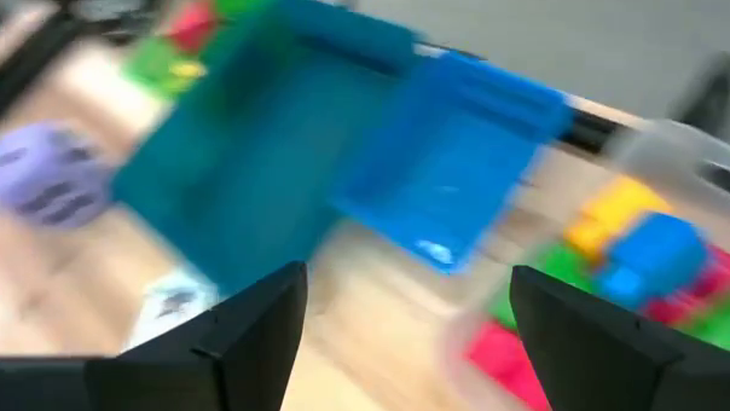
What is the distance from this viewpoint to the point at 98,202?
41.9cm

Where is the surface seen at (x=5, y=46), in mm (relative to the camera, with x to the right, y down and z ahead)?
(-541, -239, 602)

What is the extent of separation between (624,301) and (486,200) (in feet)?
0.39

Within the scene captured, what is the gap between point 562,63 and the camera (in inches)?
45.58

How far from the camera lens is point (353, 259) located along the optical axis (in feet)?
1.07

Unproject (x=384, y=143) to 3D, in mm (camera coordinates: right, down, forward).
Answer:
(16, -49, 309)

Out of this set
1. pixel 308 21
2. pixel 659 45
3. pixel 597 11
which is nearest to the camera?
pixel 308 21

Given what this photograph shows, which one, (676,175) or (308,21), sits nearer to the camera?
(676,175)

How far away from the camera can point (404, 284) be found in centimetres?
30.6

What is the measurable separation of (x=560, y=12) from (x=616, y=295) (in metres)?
1.31

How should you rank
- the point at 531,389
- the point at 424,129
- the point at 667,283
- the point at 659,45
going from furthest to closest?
the point at 659,45, the point at 424,129, the point at 531,389, the point at 667,283

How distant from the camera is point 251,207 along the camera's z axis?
1.229 ft

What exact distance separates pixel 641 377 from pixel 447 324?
0.767 ft

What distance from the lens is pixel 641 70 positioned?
3.512 ft

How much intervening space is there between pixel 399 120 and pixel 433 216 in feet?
0.27

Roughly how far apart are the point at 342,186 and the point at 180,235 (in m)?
0.18

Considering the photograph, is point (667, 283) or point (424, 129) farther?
point (424, 129)

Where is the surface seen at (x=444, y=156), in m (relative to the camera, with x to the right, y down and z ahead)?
(0.068, -0.042, 0.334)

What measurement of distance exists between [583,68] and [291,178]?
43.33 inches

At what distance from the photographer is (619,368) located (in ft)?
0.21

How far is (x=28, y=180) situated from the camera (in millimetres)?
363

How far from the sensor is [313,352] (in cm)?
30.4

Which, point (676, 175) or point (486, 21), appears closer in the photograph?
point (676, 175)
